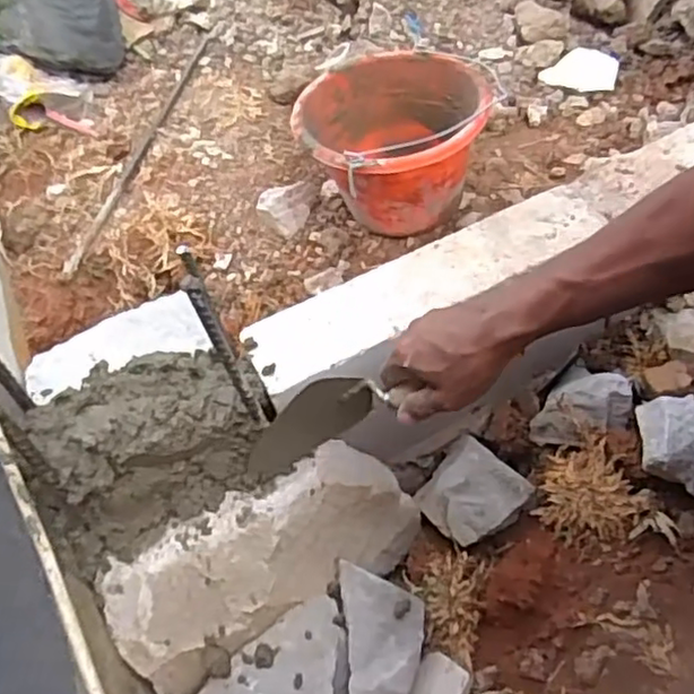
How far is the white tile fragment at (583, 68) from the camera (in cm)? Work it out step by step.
Opposite edges: (539, 72), (614, 90)
True size ~ 12.2 cm
Size in the image = sqrt((614 - 539)**2 + (90 - 72)**2) = 77 px
Focal length ~ 720 px
Distance from the camera = focal length * true size / size in the image = 720 * 12.2 / 77 = 114.1 cm
